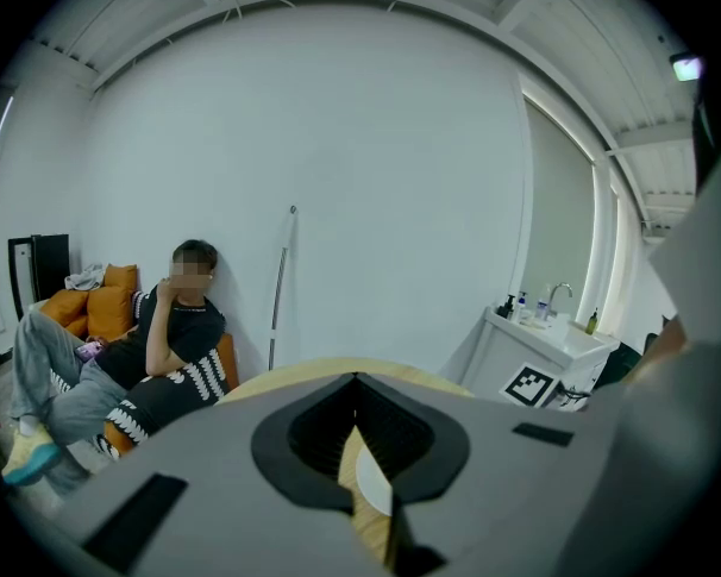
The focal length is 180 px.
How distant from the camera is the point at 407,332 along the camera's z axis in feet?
2.735

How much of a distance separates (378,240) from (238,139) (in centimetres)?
79.2

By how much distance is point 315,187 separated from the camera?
25.75 inches

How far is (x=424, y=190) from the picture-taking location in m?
0.689

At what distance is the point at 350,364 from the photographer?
1.506 feet

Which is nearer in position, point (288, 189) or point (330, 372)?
point (330, 372)

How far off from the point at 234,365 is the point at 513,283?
1574 mm

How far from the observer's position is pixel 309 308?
2.521ft

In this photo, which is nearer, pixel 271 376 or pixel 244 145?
pixel 271 376

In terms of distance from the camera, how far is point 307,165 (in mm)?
629

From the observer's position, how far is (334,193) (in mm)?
666

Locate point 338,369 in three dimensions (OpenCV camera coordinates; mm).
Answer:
(-55, 206, 430)

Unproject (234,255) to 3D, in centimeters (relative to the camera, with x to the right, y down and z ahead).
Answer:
(-55.3, -14.7, 68.7)

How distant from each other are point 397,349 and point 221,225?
1.007 m

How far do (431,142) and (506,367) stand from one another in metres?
1.109

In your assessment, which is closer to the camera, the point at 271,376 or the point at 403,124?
the point at 271,376

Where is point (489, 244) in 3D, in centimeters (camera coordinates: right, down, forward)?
(63.7, -21.6, 76.6)

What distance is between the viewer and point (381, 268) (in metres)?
0.752

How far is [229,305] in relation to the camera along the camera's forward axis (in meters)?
0.736

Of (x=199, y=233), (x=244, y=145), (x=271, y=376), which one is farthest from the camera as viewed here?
(x=199, y=233)

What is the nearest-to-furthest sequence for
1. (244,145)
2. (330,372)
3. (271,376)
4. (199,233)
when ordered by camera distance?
(271,376), (330,372), (244,145), (199,233)

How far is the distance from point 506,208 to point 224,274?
1414 millimetres

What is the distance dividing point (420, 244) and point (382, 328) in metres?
0.416
